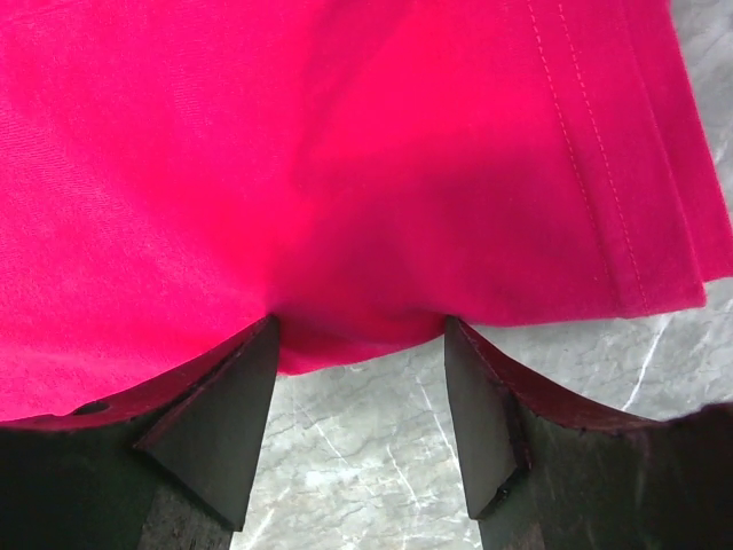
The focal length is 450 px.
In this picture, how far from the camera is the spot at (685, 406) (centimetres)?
The camera is 17 cm from the spot at (685, 406).

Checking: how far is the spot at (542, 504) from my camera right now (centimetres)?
The camera is 6 cm from the spot at (542, 504).

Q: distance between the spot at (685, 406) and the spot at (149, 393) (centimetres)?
They're about 18 cm apart.

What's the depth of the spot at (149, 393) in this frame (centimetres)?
About 8 cm.

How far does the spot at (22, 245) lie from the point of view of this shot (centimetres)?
I'd estimate 14 cm.

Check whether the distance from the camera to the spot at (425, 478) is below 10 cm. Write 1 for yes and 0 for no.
0

